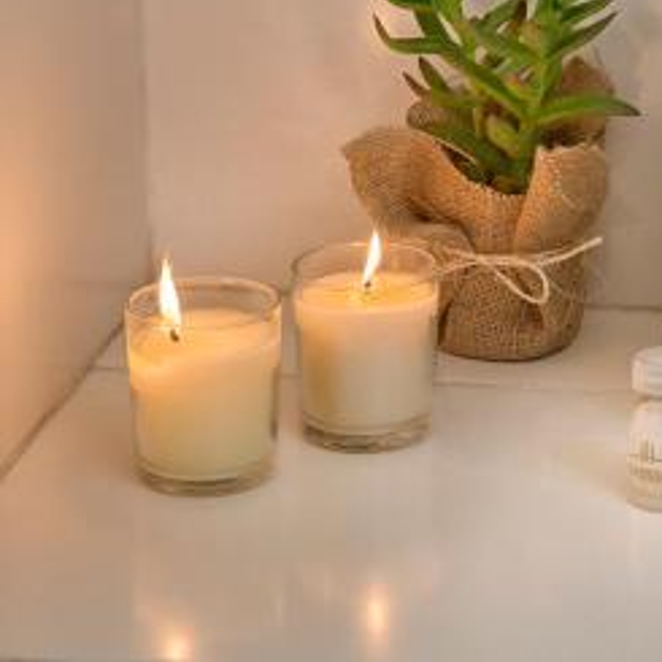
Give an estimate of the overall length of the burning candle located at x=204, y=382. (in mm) 81
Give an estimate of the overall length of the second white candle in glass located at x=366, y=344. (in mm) 83
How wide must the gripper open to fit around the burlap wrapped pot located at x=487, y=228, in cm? 10.8
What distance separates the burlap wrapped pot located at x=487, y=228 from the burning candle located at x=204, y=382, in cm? 16.2
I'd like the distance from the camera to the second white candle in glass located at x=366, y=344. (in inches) 57.5
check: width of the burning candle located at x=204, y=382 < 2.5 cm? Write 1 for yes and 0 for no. 0
